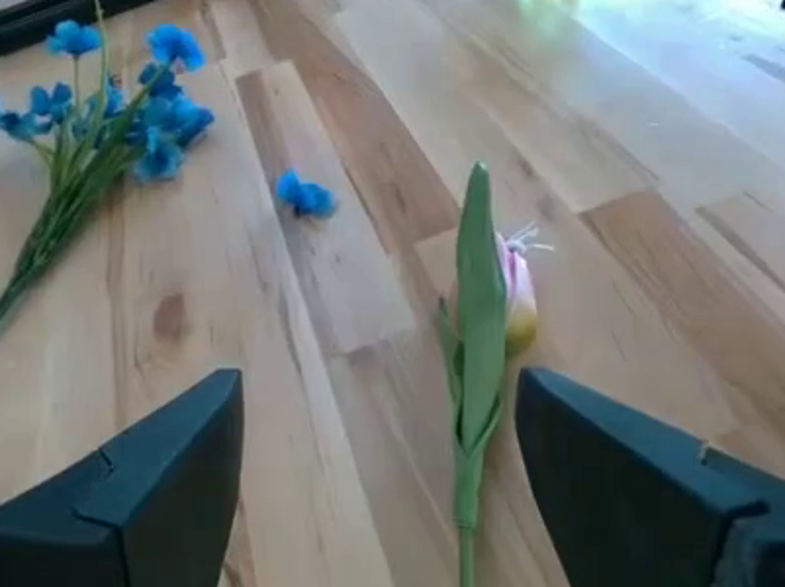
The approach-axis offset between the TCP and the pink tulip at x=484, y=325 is 0.114 metres.
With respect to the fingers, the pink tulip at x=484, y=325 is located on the right.
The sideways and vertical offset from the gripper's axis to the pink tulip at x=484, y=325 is 0.043 metres to the right and 0.037 metres down.
